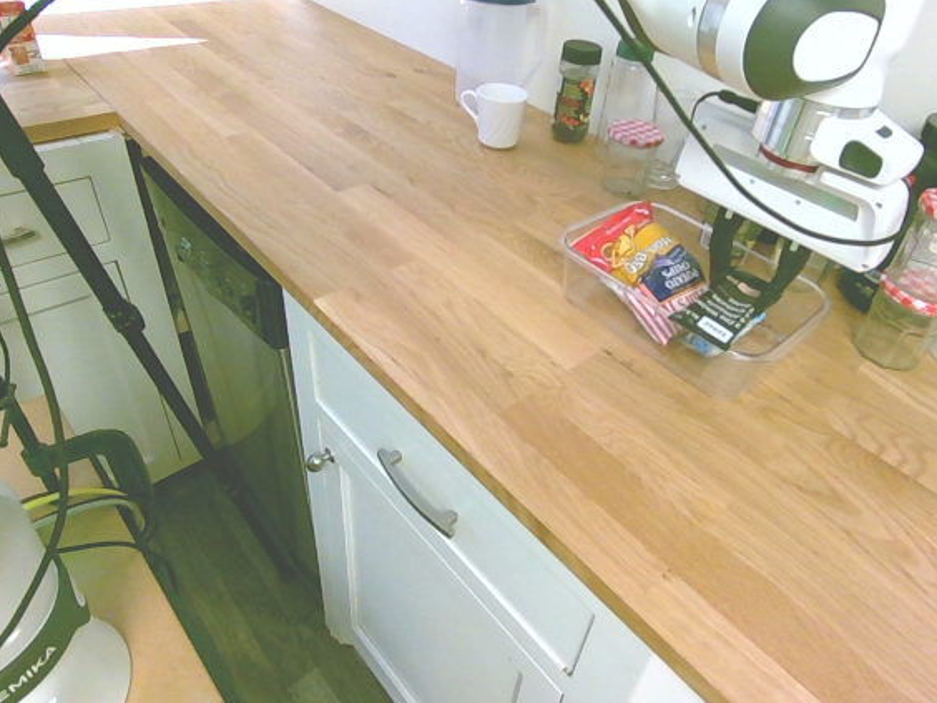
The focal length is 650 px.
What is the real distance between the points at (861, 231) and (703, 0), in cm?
22.8
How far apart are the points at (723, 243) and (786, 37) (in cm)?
25.0
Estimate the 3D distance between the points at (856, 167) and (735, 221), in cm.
13.0
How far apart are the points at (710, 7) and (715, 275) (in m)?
0.282
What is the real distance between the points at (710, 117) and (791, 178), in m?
0.091
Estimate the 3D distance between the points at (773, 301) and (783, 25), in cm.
28.5
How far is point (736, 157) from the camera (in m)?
0.580
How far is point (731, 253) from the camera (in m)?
0.628
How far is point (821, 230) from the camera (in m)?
0.545
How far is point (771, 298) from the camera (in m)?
0.610
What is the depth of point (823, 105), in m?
0.487
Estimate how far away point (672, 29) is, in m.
0.474
